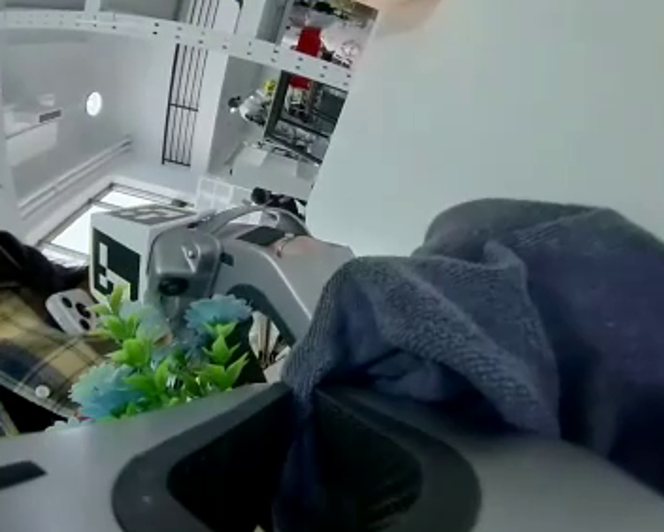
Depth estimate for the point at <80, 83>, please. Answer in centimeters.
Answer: Around 387.0 cm.
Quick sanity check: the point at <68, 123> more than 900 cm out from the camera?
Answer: No.
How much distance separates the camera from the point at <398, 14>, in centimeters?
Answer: Around 28.7 cm.
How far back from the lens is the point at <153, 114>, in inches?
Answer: Around 220.0 in.
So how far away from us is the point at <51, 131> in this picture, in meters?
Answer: Around 3.557 m.
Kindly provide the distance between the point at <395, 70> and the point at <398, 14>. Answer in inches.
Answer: Around 4.3 in.
